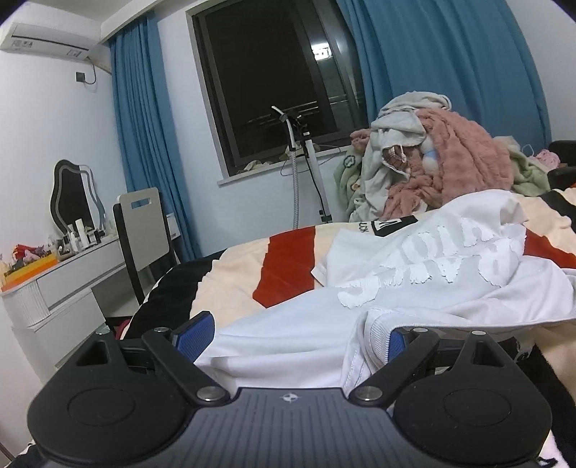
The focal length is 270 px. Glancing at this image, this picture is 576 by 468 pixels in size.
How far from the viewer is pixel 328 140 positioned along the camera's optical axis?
1.57 m

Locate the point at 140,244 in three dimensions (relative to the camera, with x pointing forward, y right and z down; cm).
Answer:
(110.3, -69.0, -2.3)

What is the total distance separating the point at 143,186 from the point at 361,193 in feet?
4.86

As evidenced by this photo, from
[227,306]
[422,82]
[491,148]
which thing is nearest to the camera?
[227,306]

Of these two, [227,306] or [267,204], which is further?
[267,204]

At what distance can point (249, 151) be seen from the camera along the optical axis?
5.732 ft

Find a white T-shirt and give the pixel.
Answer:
(413, 284)

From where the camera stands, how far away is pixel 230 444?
0.143 ft

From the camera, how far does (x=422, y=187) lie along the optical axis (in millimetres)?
1020

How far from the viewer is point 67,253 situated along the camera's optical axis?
1.01 meters

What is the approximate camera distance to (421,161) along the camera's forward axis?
3.314 feet

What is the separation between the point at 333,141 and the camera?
5.142 ft

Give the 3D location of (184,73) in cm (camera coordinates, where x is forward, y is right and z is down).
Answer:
(148.9, -74.3, -125.3)

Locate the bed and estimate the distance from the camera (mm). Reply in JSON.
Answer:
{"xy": [234, 273], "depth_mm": 480}

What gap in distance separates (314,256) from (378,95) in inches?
51.44

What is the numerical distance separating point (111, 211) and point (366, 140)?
1.67 meters

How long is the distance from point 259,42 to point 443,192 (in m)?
1.56

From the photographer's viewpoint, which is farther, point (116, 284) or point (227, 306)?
point (116, 284)

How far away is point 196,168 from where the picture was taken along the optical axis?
173.0 cm
